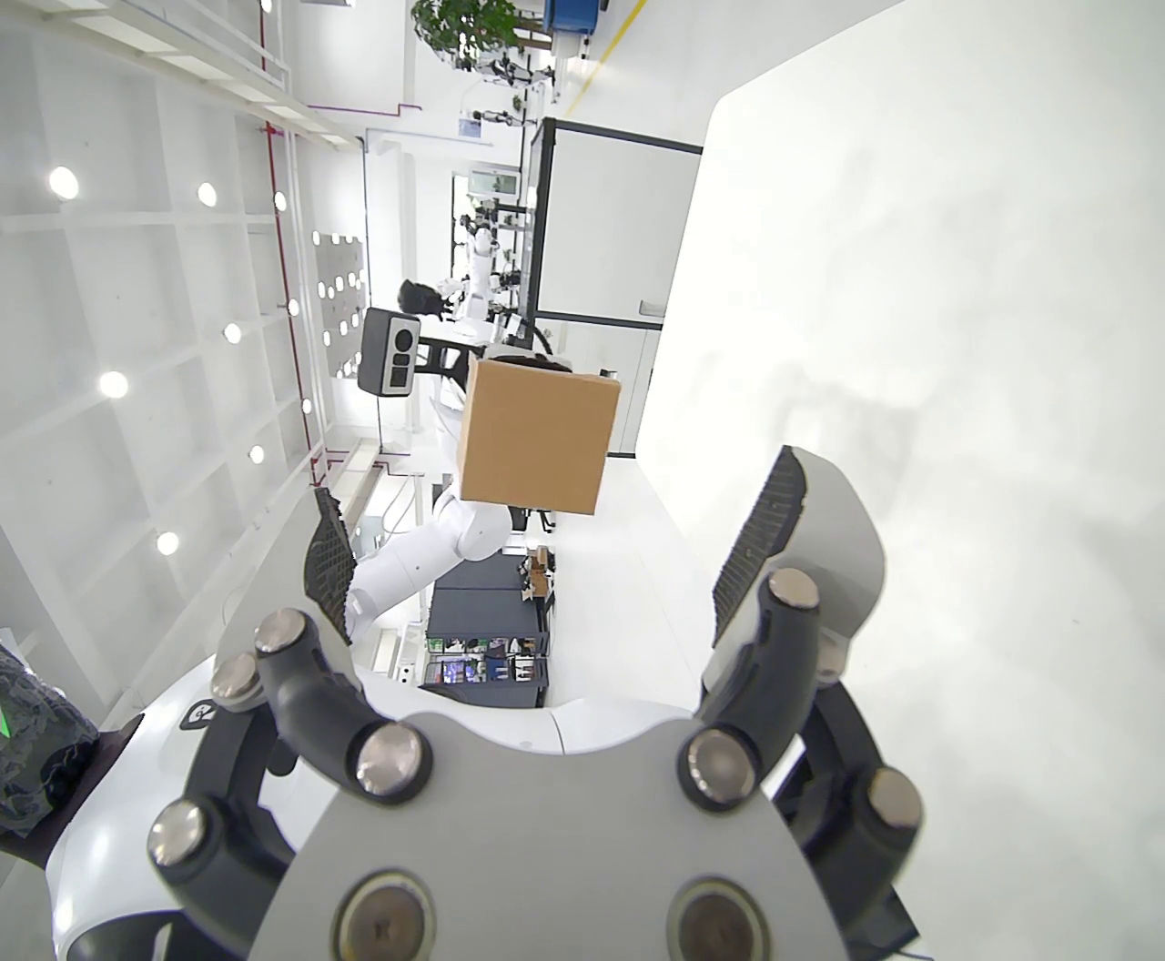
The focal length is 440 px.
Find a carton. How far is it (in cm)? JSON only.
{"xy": [537, 438], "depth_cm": 25.2}
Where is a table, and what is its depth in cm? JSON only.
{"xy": [910, 273], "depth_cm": 31.6}
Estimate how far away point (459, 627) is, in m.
4.310
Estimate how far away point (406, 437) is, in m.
6.788
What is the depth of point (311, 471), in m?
6.966
